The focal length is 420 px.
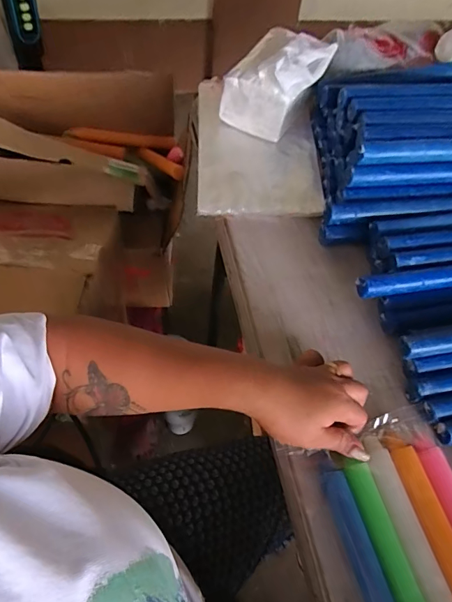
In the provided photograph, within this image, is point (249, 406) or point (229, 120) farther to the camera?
point (229, 120)

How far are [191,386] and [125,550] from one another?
0.142m

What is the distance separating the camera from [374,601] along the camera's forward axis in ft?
0.957

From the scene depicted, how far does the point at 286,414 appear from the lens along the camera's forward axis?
0.323 m

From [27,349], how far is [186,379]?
0.126 m

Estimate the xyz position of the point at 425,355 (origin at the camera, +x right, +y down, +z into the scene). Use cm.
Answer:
(19.2, 5.8, 41.7)

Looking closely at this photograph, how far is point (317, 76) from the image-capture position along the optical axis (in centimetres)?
58.5

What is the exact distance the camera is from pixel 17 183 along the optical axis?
749 mm

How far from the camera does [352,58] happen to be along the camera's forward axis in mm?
649

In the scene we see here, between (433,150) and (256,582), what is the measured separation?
3.376 feet

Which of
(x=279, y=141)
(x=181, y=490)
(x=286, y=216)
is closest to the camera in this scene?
(x=181, y=490)

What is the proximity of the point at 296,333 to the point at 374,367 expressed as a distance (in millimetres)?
87

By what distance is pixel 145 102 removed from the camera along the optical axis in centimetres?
89.6

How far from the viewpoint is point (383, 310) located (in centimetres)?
46.2

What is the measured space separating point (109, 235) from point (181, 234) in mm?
830

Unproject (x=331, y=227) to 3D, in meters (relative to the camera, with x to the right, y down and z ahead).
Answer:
(0.118, -0.076, 0.513)

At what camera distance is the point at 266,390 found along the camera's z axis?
330mm

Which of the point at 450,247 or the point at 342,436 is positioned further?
the point at 450,247

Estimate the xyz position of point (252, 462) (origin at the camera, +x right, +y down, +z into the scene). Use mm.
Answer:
(36, 221, 537)

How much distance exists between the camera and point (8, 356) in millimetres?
280

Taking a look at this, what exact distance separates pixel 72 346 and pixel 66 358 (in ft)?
0.039

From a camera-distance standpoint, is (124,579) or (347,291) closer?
(124,579)

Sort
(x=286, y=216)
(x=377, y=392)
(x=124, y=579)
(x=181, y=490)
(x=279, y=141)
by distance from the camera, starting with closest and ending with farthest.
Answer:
(x=124, y=579)
(x=377, y=392)
(x=181, y=490)
(x=286, y=216)
(x=279, y=141)
